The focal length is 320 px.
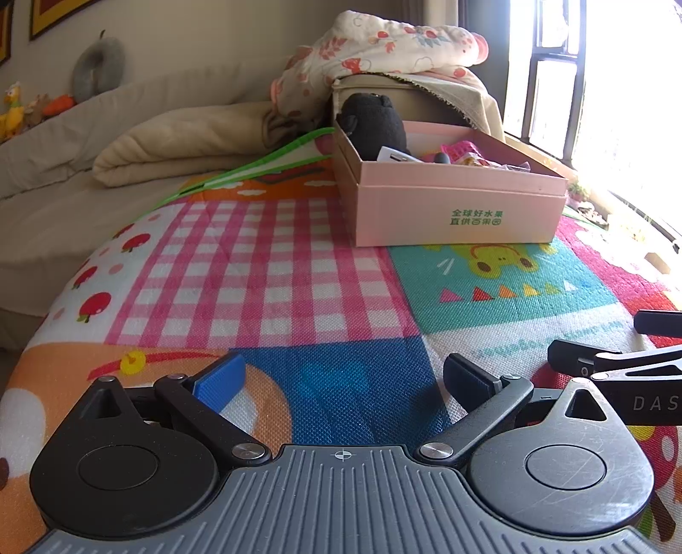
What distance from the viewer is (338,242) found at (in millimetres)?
251

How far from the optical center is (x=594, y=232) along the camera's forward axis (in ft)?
0.962

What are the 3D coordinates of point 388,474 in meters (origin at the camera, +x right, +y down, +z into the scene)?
(0.009, 0.037, 0.053)

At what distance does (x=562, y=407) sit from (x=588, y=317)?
0.169 metres

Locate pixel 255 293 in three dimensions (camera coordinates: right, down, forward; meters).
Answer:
(-0.055, 0.008, 0.200)

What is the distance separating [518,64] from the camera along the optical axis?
7.756ft

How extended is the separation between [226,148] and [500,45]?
3.050 ft

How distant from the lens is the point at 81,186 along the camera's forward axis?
64.1cm

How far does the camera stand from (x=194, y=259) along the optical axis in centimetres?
22.6

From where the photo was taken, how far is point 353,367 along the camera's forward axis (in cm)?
15.7

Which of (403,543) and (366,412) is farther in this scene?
(366,412)

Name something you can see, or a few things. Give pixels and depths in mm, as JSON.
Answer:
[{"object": "mat", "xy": [273, 264], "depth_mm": 226}, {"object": "pink box", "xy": [460, 205], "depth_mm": 228}, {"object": "black plush toy", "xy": [373, 122], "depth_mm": 297}]

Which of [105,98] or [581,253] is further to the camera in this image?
[105,98]

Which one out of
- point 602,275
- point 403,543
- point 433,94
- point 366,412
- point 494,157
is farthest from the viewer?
point 433,94

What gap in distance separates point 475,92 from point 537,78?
3.013 meters

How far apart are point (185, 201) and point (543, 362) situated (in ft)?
1.173

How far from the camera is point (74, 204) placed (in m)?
0.547

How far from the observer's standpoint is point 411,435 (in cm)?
12.6
